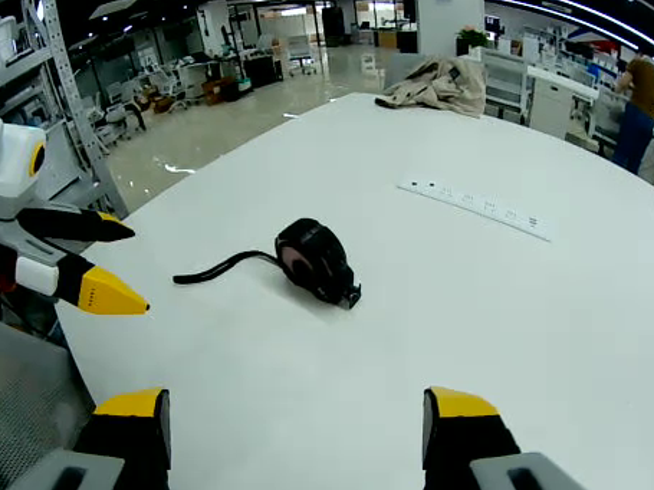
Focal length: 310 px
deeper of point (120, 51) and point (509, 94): point (120, 51)
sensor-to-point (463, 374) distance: 0.3m
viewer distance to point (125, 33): 4.0m
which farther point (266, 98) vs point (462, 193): point (266, 98)
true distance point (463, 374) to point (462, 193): 0.3m
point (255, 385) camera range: 0.3m
